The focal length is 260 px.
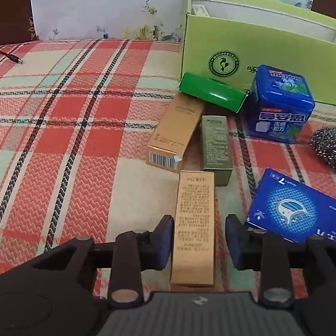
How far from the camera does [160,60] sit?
1.079ft

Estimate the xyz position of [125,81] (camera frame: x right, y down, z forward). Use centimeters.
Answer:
(-5.2, -10.2, 29.2)

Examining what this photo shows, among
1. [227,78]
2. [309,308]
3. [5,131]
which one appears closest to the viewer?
[309,308]

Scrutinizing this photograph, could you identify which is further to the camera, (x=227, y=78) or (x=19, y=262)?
(x=227, y=78)

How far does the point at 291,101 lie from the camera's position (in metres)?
0.204

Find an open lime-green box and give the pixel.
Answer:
(274, 62)

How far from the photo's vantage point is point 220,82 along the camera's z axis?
0.948 feet

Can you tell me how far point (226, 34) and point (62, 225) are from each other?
0.236 metres

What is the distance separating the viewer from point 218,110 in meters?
0.263

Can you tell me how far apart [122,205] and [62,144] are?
8.7cm

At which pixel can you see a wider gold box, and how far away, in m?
[175, 131], 0.210 m

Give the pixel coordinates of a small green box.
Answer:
(211,91)

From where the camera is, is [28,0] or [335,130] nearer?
[335,130]

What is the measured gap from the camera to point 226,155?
7.71 inches

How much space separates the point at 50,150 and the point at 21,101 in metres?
0.100

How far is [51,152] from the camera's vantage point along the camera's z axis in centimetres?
21.8

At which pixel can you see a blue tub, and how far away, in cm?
(280, 107), 21.0 cm

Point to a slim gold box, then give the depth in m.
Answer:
(195, 228), 0.137 m

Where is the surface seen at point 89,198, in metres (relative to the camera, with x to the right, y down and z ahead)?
(-0.061, 0.024, 0.191)

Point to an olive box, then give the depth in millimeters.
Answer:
(216,145), 202 millimeters

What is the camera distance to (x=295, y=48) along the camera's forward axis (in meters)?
0.240

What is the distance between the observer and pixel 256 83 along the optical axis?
0.734 feet

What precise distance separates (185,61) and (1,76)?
0.263 metres
